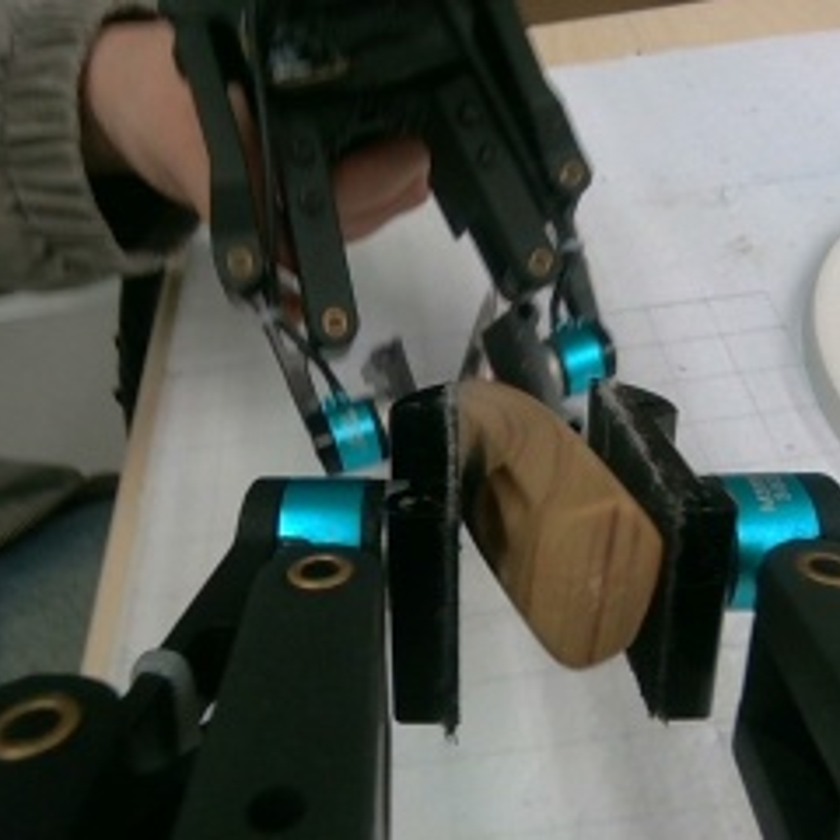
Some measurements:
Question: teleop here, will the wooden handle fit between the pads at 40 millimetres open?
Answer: Yes

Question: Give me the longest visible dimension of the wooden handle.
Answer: 34 millimetres

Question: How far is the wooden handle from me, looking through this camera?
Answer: 77 millimetres

